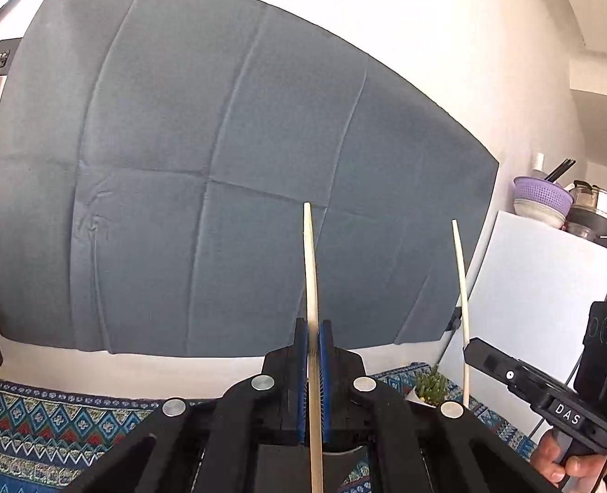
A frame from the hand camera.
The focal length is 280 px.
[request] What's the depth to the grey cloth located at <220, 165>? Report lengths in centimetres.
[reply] 38.5 cm from the camera.
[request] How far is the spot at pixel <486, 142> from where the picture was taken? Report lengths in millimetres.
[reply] Estimated at 666 mm.
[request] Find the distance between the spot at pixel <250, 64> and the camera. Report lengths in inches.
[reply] It's about 13.9 in away.
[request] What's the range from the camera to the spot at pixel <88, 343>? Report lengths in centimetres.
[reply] 35.7 cm.
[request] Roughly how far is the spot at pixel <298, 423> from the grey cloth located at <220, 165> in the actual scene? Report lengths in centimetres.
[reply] Roughly 37.8 cm in a straight line.
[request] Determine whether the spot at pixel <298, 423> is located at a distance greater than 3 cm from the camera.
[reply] yes
